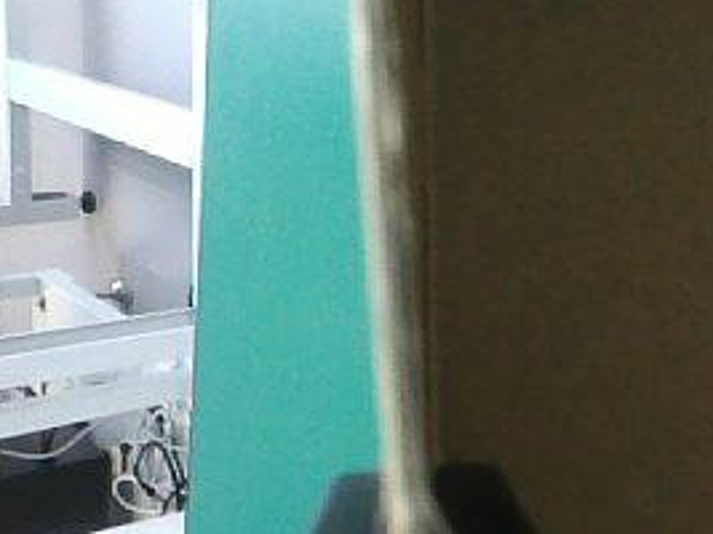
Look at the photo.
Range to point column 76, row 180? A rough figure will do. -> approx. 3.0 metres
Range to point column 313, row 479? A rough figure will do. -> approx. 0.5 metres
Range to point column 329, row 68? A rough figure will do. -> approx. 0.5 metres
